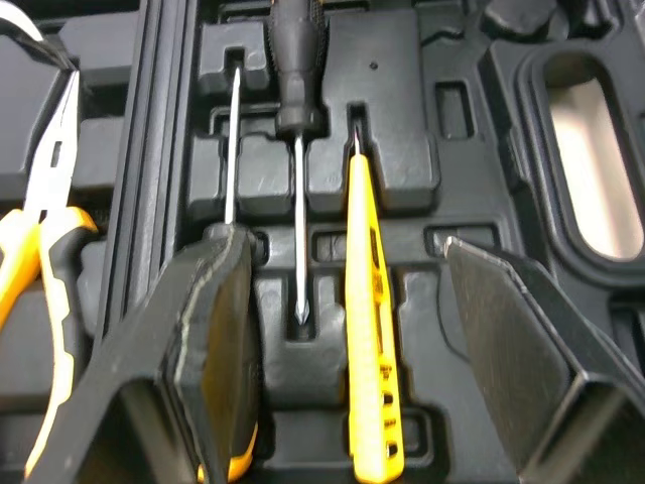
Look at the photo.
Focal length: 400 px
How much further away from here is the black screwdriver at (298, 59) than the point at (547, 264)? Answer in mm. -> 27 mm
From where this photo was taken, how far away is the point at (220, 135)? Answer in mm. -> 154 mm
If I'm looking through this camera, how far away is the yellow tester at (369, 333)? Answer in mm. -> 121 mm
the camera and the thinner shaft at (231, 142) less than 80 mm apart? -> no
